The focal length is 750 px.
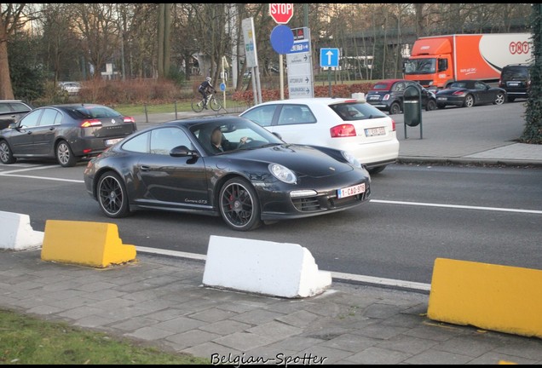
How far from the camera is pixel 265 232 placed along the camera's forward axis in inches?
380

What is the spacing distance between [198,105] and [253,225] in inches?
1285

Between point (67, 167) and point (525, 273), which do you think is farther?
point (67, 167)

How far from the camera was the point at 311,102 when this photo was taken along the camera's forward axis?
1393cm

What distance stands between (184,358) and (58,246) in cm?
413

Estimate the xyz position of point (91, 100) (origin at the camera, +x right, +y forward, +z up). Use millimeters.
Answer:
(-11777, 49312, 5455)

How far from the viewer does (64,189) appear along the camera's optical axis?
14.9m

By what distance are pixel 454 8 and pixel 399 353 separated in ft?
198

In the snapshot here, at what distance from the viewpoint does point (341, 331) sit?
5.46m

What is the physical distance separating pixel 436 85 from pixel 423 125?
22354 millimetres

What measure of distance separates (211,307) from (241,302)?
0.28 meters

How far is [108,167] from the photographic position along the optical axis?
11.3m

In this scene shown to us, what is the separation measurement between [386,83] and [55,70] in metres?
35.6

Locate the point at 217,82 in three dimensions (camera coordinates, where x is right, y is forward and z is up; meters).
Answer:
(-4.59, 64.69, 8.77)

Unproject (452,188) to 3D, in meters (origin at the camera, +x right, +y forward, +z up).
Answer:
(3.04, 12.55, -0.08)

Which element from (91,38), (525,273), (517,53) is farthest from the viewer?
(91,38)

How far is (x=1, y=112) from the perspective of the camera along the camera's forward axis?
25.7m

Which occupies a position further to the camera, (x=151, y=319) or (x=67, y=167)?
(x=67, y=167)

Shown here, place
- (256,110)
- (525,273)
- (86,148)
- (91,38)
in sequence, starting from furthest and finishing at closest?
(91,38), (86,148), (256,110), (525,273)

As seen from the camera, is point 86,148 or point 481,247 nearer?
point 481,247

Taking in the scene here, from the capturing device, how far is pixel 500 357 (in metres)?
4.80

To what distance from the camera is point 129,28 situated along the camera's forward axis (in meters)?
64.6

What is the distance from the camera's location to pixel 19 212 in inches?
492
